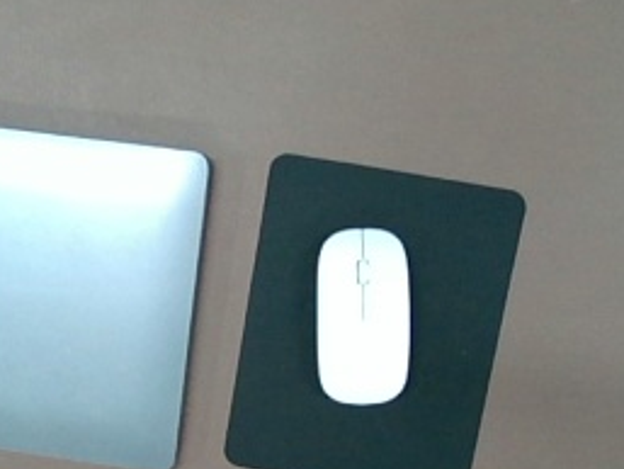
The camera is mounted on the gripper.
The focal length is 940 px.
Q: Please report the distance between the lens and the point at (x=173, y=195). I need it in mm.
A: 608 mm.
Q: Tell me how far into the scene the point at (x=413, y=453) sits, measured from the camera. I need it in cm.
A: 62.1 cm.
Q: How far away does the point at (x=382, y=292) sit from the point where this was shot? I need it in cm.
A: 59.2 cm.
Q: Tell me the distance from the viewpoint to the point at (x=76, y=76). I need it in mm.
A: 617 mm.
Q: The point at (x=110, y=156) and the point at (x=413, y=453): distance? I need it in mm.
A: 278 mm.
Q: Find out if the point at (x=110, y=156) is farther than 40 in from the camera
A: No.
